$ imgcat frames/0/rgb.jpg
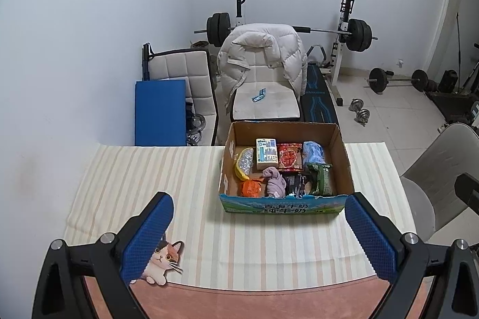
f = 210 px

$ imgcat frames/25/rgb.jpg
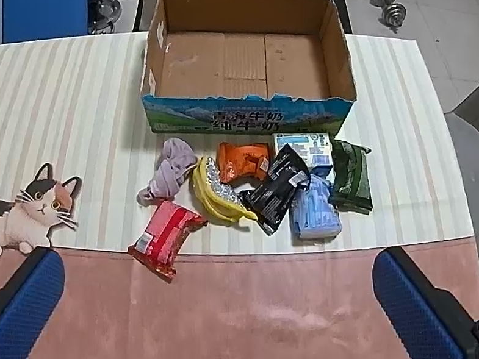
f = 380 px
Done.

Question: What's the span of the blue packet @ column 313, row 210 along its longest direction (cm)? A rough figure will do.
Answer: approximately 10 cm

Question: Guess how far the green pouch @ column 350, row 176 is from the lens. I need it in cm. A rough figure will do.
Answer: approximately 56 cm

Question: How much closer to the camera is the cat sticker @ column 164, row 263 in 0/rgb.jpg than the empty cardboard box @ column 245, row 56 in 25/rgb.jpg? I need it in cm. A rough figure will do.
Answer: 28 cm

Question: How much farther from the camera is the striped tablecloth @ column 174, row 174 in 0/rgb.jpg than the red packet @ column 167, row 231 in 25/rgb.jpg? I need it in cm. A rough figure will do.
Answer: 10 cm

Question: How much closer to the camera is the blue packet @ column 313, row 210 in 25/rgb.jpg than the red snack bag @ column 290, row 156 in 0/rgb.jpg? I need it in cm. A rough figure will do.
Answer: 10 cm

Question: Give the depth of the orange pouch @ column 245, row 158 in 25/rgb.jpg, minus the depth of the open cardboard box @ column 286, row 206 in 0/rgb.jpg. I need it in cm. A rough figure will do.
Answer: 9 cm

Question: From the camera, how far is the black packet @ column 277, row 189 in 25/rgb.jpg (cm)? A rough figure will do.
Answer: approximately 55 cm

